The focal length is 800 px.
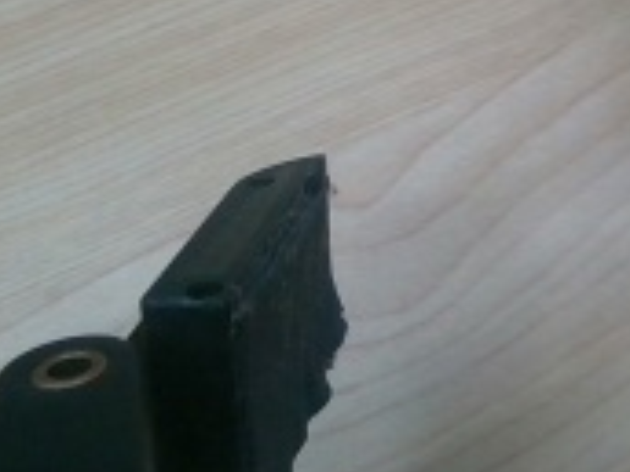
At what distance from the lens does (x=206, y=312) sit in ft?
0.244

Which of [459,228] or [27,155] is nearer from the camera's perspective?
[459,228]

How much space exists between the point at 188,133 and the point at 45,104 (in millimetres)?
36

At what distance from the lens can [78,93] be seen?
0.199 metres

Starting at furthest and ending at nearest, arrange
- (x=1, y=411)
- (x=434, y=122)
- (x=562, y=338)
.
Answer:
(x=434, y=122) → (x=562, y=338) → (x=1, y=411)

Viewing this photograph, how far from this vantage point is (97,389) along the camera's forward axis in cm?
7.1

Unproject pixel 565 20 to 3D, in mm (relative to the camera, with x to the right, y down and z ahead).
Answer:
(60, -52, 181)

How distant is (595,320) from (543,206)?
0.027 metres

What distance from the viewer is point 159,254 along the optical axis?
0.178 meters

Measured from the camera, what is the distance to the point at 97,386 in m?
0.072

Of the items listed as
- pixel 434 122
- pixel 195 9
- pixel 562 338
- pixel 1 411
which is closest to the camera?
pixel 1 411

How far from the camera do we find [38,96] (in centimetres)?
20.1

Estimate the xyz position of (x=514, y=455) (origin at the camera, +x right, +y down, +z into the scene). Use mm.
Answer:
(37, 41, 145)

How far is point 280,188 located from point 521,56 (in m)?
0.105

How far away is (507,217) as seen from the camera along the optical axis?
0.164 metres

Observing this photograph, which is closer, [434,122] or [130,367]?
[130,367]

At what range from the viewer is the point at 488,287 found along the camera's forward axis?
0.159m

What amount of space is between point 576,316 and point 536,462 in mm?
30

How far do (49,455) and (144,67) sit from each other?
0.147 metres

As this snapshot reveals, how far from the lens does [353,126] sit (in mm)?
181

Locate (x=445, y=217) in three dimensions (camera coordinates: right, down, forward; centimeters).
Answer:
(2.8, -0.4, 16.7)

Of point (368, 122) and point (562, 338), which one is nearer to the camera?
point (562, 338)

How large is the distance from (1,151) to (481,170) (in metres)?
0.109
